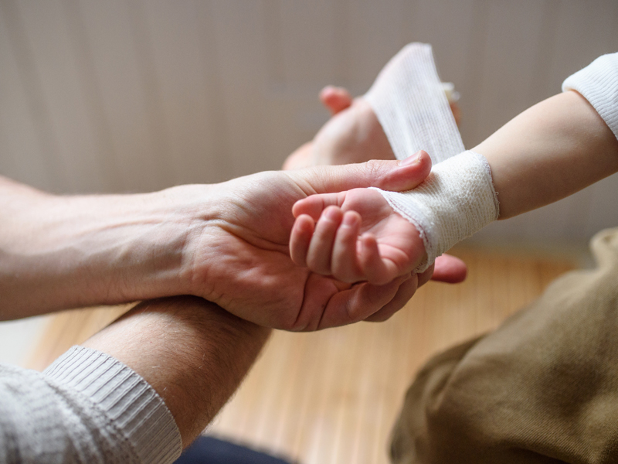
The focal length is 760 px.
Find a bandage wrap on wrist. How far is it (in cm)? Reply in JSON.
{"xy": [441, 139], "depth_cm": 40.9}
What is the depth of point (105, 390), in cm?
32.7
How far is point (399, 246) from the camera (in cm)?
33.1
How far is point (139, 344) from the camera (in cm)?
35.7
